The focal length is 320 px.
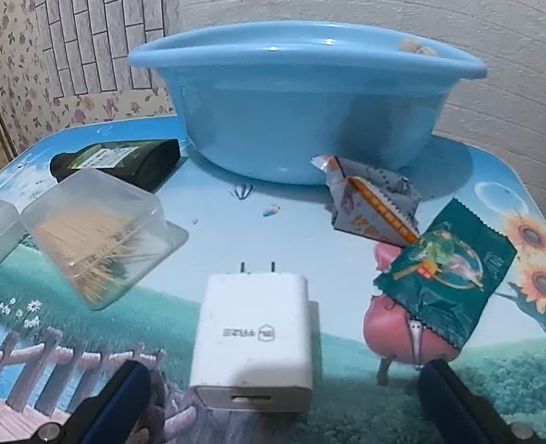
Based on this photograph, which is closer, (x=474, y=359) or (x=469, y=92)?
(x=474, y=359)

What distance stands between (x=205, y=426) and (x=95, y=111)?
1181 millimetres

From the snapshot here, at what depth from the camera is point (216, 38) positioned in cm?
28.4

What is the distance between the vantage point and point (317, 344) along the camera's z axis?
12.0cm

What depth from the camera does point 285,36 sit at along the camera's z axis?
30.9cm

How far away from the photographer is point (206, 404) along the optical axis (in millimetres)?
96

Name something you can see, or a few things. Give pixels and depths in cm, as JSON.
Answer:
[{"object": "white charger plug", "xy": [254, 335], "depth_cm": 9.6}, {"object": "blue basin", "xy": [304, 98], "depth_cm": 14.7}, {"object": "orange-white packet", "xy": [367, 203], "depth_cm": 15.7}, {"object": "green snack packet", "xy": [446, 277], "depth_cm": 13.1}]

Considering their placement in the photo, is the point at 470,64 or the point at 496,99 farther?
the point at 496,99

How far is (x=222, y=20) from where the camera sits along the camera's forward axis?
0.691 metres

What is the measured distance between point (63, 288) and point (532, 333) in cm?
24.6

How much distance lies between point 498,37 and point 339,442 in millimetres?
792

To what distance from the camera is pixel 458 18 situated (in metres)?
0.511

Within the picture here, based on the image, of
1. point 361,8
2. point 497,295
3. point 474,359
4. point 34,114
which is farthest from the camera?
point 34,114

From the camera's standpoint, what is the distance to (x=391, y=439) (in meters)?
0.086

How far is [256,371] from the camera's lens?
87mm

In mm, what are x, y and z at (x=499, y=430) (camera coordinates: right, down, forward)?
(56, 49, 52)

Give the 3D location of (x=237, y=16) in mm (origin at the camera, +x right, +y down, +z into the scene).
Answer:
(-89, -509, 674)

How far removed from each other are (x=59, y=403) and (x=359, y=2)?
30.89 inches
